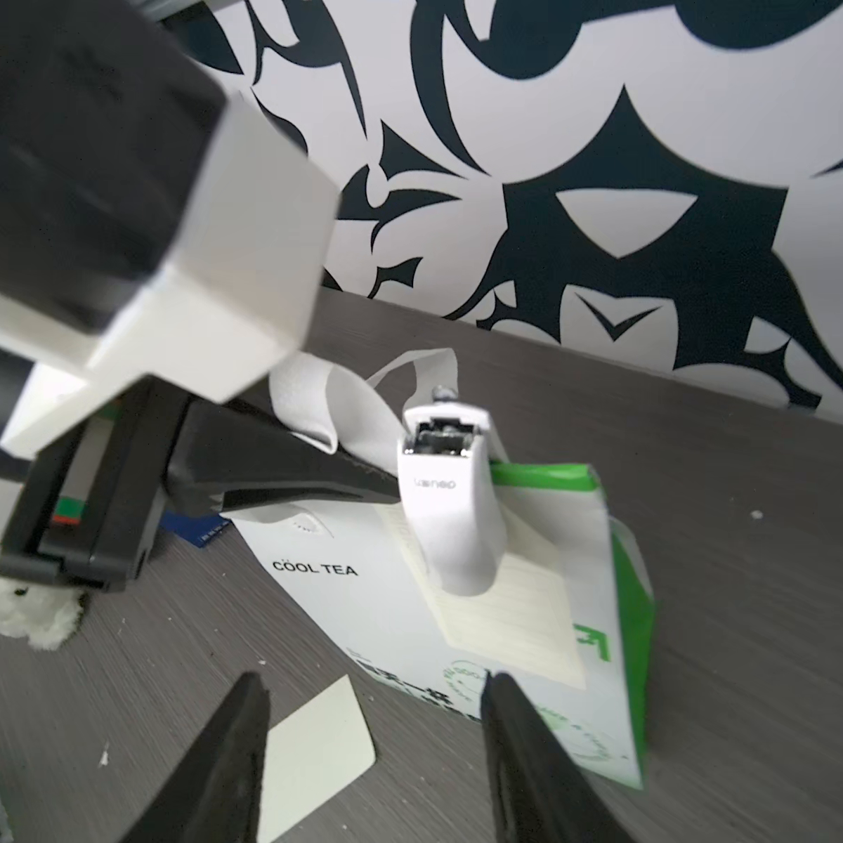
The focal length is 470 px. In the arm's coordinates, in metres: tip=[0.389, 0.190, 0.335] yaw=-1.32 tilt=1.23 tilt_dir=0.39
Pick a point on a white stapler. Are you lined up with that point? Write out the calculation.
White stapler: at (450, 525)
Going straight down, the gripper lands at: (556, 830)
Error right in the image ≈ 0.013 m (measured in the arm's xy plane; from this camera angle, the point appears left of the landing spot)
Error up in the image ≈ 0.038 m
Image right, in the arm's axes = (cos(yaw), sin(yaw)) = (cos(-1.32), sin(-1.32)) = (0.248, -0.969)
Image up, in the arm's axes = (-sin(yaw), cos(yaw)) = (0.969, 0.248)
Move = error right × image right + error up × image up = 0.013 × (0.248, -0.969) + 0.038 × (0.969, 0.248) = (0.040, -0.003) m
Goal = tip + move = (0.389, 0.190) + (0.040, -0.003) = (0.429, 0.187) m
Distance to move = √(0.040² + (-0.003)²) = 0.040 m
Lined up (within 0.02 m)? 0.040 ≥ 0.02, so no
